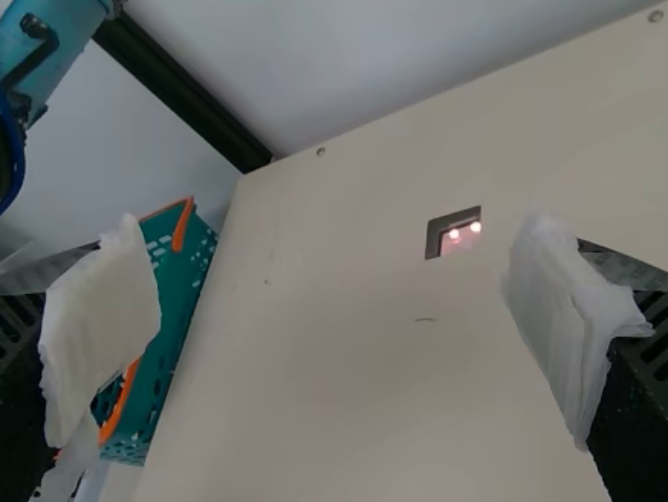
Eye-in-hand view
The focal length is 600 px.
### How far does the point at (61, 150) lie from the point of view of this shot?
The depth of the point at (61, 150) is 1035 mm.

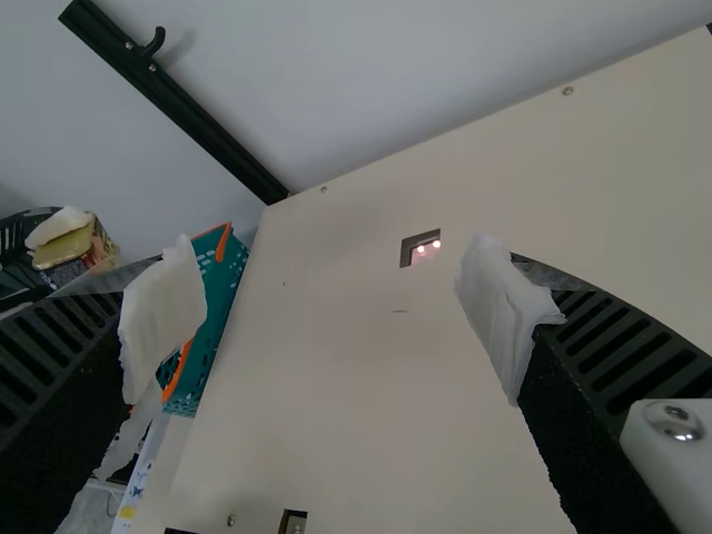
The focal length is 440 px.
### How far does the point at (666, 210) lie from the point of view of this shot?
The depth of the point at (666, 210) is 436 mm.

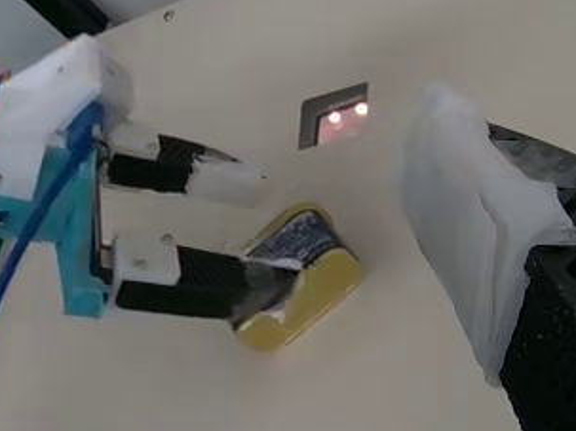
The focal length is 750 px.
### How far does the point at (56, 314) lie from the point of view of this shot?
The depth of the point at (56, 314) is 679 mm.

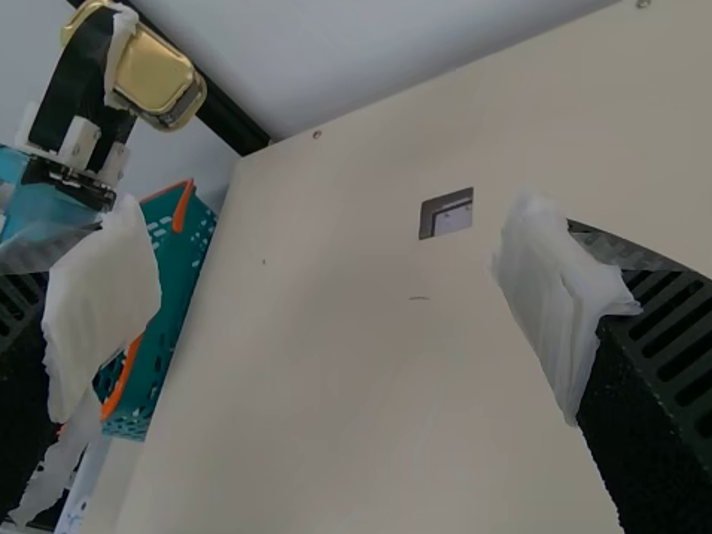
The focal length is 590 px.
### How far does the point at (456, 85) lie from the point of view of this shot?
The depth of the point at (456, 85) is 696 mm.

